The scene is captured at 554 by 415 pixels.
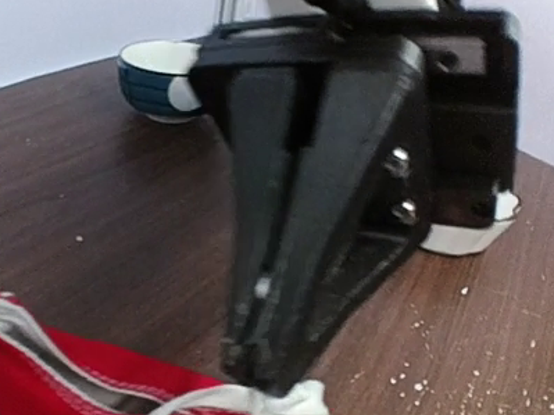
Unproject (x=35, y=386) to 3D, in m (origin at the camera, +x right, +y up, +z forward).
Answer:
(-0.082, -0.062, 0.137)

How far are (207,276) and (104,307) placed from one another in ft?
0.22

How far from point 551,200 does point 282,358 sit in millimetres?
499

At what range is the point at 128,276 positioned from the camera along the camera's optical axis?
27.2cm

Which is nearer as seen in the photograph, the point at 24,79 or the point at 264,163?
the point at 264,163

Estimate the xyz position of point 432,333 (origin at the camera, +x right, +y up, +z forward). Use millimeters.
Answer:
(100, -80, 280)

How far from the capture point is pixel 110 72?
544 mm

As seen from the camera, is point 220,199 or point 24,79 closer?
point 220,199

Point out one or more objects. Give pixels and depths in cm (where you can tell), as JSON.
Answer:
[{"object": "blue-and-white cup", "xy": [157, 78], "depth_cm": 39.7}, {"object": "white lace", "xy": [282, 405]}]

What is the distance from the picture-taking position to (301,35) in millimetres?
125

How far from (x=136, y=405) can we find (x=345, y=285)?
0.273 feet

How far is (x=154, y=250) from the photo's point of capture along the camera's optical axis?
296mm

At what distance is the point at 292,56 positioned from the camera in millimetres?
119

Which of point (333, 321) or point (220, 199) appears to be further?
point (220, 199)

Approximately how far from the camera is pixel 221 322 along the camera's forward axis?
25.7cm

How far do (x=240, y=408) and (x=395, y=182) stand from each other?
0.09m

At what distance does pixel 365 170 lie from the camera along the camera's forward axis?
0.333 ft

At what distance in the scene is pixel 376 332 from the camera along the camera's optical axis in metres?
0.27
